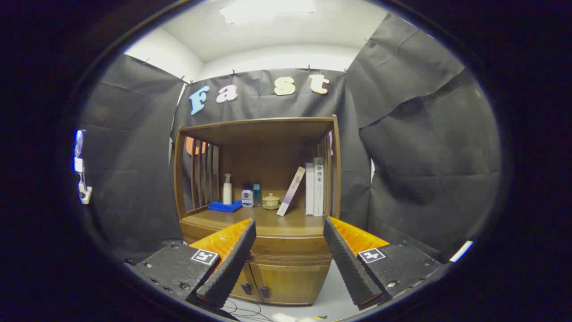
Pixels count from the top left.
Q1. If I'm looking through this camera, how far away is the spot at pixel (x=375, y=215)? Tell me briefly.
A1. Depth: 779 mm.

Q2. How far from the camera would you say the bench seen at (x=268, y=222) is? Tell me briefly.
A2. That's 471 mm.

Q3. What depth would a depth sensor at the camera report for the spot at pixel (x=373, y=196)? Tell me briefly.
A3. Around 854 mm.

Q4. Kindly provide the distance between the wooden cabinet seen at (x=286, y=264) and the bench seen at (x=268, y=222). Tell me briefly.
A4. The distance is about 189 mm.

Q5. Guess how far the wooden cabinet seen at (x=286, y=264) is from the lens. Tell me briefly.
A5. It's about 337 mm away.

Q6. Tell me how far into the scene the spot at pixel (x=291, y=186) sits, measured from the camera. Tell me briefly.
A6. Maybe 553 mm.

